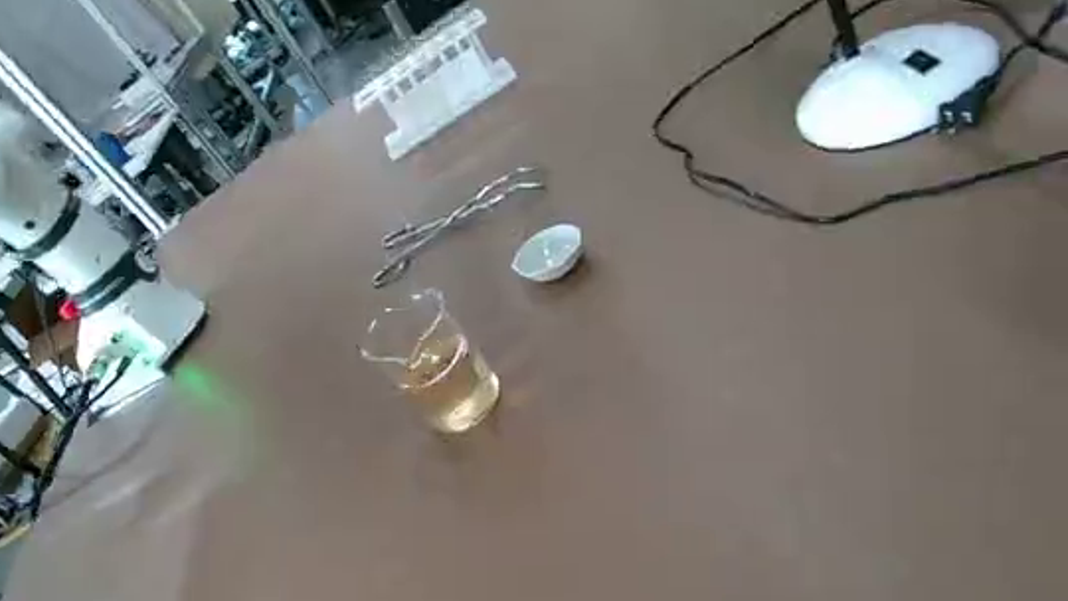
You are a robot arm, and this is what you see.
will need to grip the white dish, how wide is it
6.5 centimeters
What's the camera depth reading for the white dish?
69.9 centimeters
